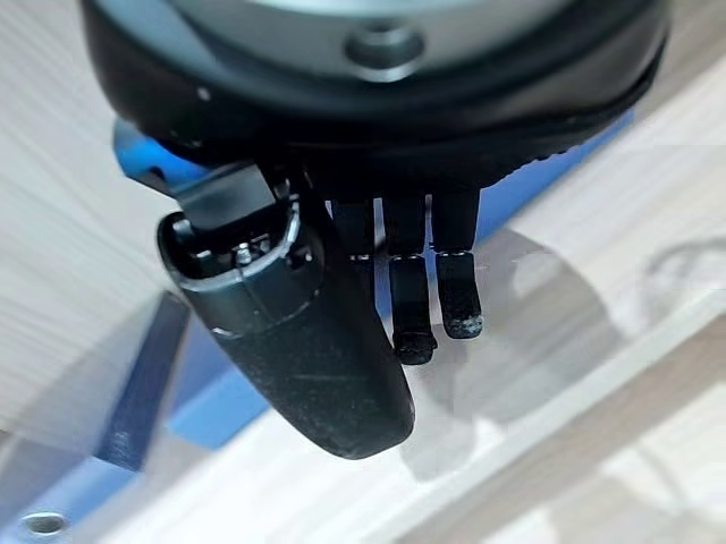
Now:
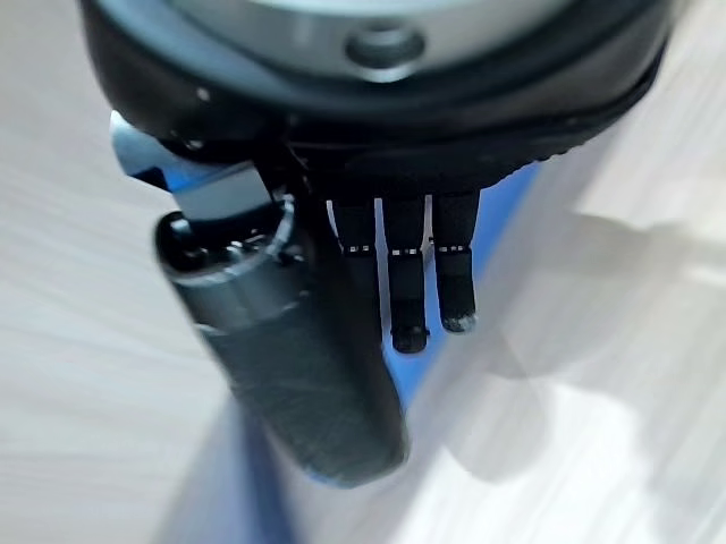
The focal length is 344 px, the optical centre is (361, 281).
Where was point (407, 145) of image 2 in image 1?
on the gripper
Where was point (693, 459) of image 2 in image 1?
[424, 492]
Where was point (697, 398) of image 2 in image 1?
[449, 449]
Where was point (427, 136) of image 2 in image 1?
on the gripper
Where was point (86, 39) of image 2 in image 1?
on the gripper
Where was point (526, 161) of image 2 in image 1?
on the gripper
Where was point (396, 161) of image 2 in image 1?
on the gripper
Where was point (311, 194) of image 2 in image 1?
on the gripper
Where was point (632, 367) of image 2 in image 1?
[427, 409]
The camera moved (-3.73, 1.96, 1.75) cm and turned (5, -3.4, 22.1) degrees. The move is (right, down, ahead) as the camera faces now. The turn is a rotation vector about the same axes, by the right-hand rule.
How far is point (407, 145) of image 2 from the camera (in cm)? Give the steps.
Match in image 1: it moves with the camera, so can't triangulate
Depth ≈ 5.7 cm
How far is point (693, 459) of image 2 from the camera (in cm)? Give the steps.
Match in image 1: (424, 492)
Lens distortion: small
Corrected for the turn = (424, 492) rotated by (-5, 3.4, -22.1) degrees = (536, 492)
Shift in x = 536 − 693 = -157 px
Pixels from centre = 536 − 361 = 175 px
Depth = (focal length × move right − pixels from centre × move ahead) ÷ shift = (344 × (-3.73) − 175 × 1.75) ÷ (-157) = (-1283.12 − 306.25) ÷ (-157) = -1589.37 ÷ (-157) = 10.1 cm
